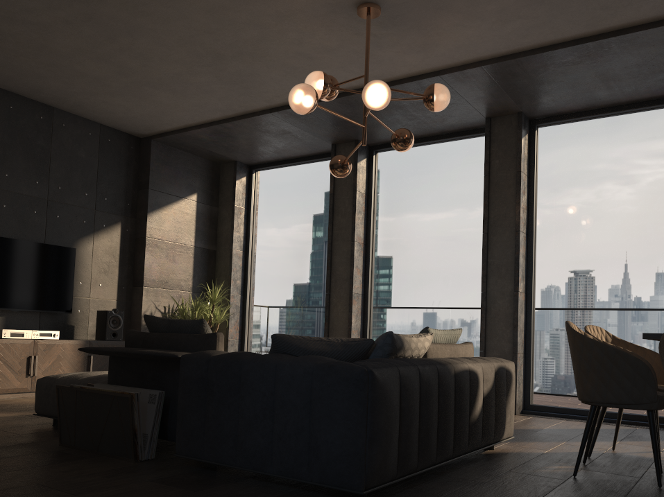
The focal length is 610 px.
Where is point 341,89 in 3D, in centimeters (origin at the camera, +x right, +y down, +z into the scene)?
(7, -111, 441)

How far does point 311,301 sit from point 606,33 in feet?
14.4

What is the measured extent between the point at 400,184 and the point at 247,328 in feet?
9.39

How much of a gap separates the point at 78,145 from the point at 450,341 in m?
5.02

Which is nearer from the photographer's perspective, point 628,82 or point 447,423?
point 447,423

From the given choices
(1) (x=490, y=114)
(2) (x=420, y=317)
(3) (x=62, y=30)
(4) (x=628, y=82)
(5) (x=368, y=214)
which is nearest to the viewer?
(3) (x=62, y=30)

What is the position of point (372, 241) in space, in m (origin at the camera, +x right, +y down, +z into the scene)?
(0.49, -0.08, 7.35)

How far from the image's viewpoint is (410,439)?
2678 millimetres

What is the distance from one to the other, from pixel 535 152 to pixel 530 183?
0.32 meters

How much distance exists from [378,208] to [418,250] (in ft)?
2.46

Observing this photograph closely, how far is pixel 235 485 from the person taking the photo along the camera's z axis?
270 centimetres

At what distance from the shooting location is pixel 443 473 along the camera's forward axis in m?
3.13

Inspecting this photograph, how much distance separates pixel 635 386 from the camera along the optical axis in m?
3.07

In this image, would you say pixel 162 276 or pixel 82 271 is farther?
pixel 162 276

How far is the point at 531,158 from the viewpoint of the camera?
21.0 feet

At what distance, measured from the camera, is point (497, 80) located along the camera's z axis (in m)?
5.57

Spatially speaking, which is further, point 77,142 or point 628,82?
point 77,142

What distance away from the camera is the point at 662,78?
5.41 m

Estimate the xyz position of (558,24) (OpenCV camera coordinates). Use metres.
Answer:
(1.67, -1.64, 4.69)

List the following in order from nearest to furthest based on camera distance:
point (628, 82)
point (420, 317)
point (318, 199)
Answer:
point (628, 82) < point (420, 317) < point (318, 199)

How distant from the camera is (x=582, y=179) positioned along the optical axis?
612cm

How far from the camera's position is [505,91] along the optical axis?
5787 mm

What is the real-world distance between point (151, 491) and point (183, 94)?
15.1 feet
